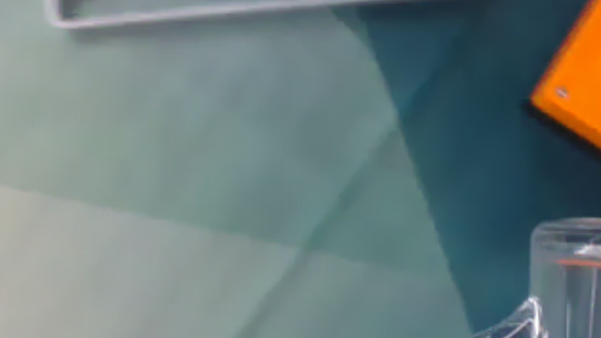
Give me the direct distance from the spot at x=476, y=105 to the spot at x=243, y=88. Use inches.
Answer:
They're about 5.3 inches apart.
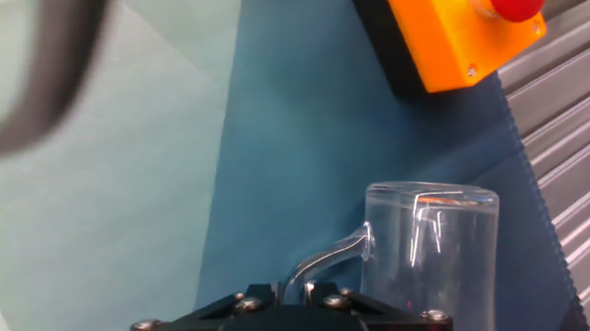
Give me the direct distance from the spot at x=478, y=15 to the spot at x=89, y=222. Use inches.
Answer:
They're about 9.0 inches apart.
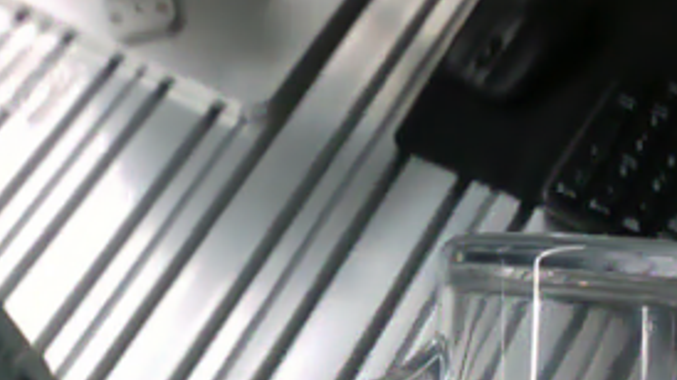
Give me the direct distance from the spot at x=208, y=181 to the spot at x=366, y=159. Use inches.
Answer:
They're about 3.8 inches apart.
